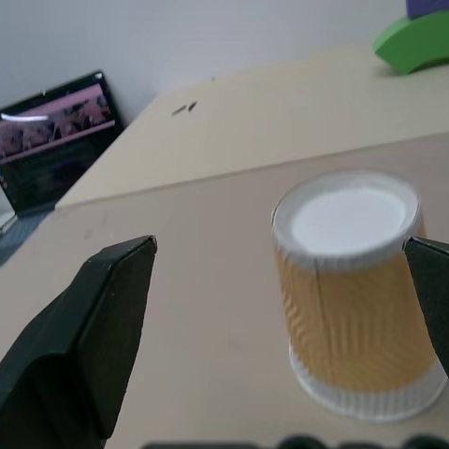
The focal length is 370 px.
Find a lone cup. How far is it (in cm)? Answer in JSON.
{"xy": [359, 290], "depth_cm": 11.9}
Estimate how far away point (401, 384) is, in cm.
14.9
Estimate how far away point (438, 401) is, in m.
0.148
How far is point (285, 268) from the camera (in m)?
0.129
